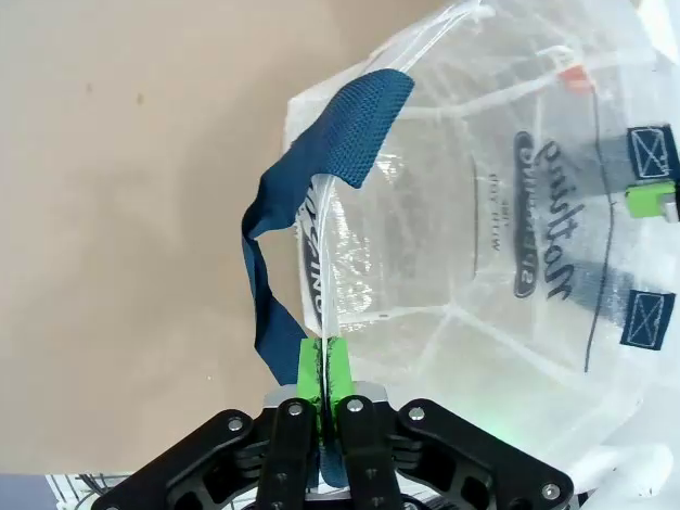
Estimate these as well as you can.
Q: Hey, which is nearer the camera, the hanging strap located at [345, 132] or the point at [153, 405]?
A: The hanging strap located at [345, 132].
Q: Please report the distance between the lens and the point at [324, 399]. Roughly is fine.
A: 0.12 m.
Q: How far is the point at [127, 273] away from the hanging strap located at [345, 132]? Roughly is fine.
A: 0.32 m.
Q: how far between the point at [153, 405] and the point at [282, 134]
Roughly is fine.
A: 0.32 m.
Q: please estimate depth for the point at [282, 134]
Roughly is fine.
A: 0.39 m.
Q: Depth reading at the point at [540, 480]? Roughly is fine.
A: 0.07 m.
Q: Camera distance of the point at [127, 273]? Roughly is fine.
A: 0.35 m.
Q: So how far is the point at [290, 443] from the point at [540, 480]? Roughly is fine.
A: 0.06 m.
